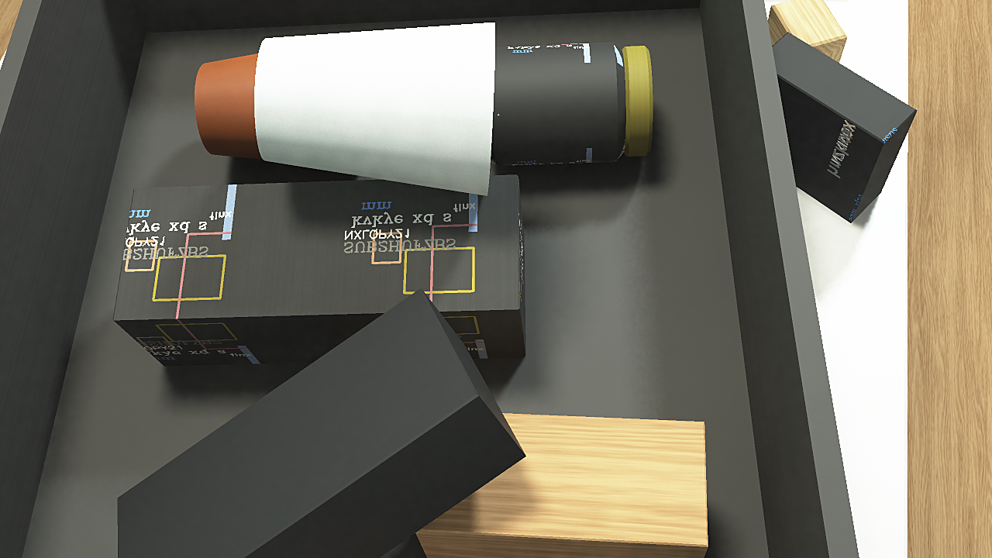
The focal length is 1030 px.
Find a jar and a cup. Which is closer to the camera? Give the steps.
Jar: pixel (571, 104), depth ≈ 57.7 cm
Cup: pixel (381, 104), depth ≈ 47.2 cm
Compare the depths: 47.2 < 57.7
Answer: cup
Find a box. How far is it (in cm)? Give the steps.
Position in the image: (317, 266)
Edges: (120, 275), (524, 265)
Size in the image = √((524 − 120)² + (275 − 265)²) = 404 px
Real size ≈ 20.6 cm
Depth = focal length × real size / size in the image = 1030 × 20.6 / 404 = 52.5 cm
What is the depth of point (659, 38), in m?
0.678
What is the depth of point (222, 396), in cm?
56.9
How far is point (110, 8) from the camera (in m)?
0.656
